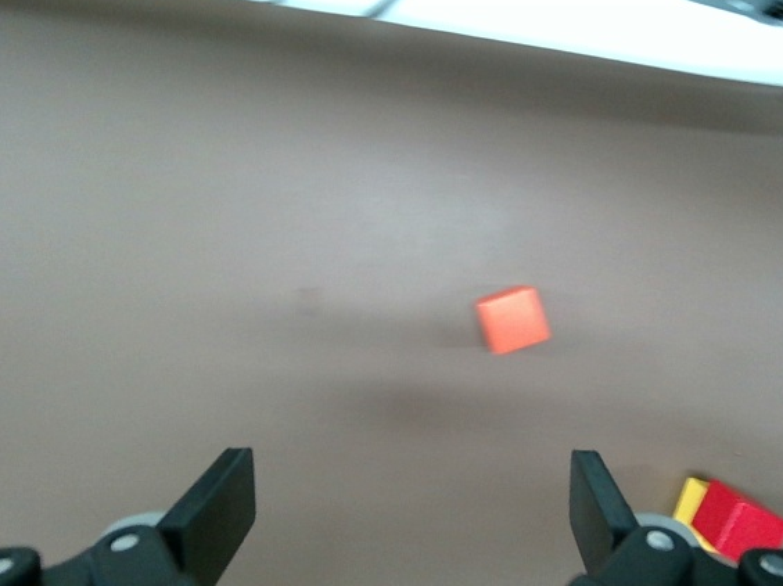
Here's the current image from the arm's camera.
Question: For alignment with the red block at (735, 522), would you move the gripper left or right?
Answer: right

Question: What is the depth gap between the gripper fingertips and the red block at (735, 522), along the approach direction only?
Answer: ~0.274 m

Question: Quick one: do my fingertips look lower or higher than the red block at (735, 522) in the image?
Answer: higher

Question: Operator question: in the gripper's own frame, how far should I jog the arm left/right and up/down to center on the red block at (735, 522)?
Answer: 0.254 m right, 0.187 m down

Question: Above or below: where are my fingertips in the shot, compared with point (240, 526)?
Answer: above

